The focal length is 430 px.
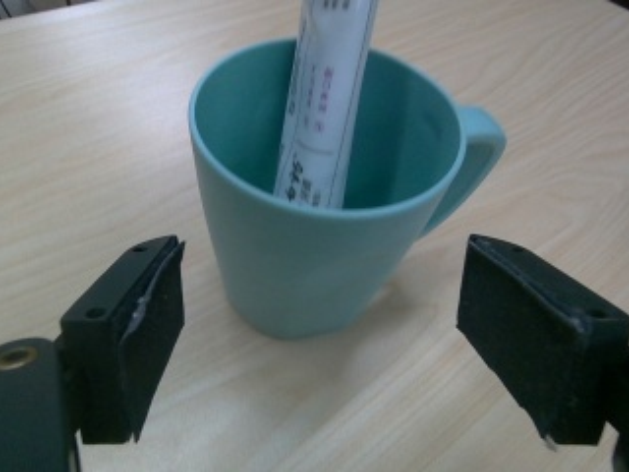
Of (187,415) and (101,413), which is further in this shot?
(187,415)

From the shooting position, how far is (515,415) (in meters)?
0.189

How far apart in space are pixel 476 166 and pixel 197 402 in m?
0.142

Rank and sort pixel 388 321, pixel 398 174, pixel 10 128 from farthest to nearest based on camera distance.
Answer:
pixel 10 128, pixel 388 321, pixel 398 174

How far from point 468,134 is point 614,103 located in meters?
0.290

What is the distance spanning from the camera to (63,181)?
0.226 metres

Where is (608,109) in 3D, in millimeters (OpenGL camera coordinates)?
(227, 99, -349)

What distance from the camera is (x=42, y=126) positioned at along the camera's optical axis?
0.249 metres

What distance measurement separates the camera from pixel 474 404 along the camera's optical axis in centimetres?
18.9

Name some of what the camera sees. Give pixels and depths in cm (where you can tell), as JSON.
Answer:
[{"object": "packet", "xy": [329, 101], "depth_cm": 13.4}, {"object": "mug", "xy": [325, 207]}]

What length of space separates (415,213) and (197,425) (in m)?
0.118

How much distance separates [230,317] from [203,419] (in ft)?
0.150

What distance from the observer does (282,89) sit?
0.549 feet

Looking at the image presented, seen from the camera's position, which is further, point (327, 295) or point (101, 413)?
point (327, 295)

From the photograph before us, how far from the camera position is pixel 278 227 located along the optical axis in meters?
0.117

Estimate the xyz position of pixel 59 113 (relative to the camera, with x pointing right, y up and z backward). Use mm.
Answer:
(-163, 79, -258)

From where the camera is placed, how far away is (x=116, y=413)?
0.223ft

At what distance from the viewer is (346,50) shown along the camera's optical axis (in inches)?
5.00
